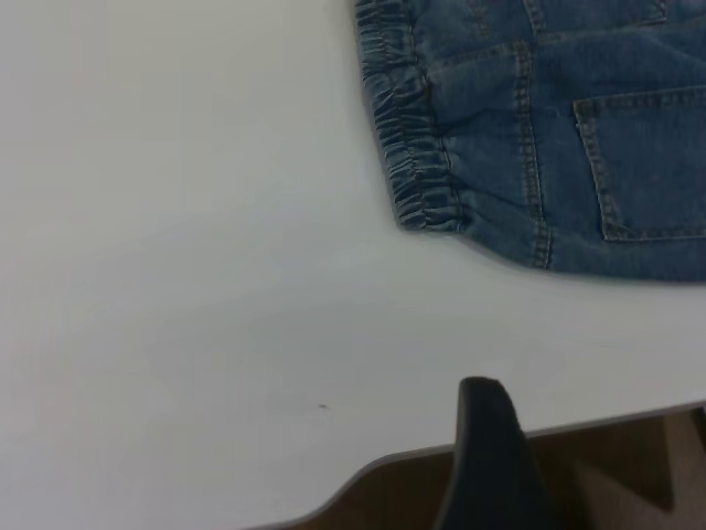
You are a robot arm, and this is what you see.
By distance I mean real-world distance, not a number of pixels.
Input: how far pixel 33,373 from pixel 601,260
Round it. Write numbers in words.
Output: thirty-five centimetres
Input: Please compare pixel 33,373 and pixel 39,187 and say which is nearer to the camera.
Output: pixel 33,373
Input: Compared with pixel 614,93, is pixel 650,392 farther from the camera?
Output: no
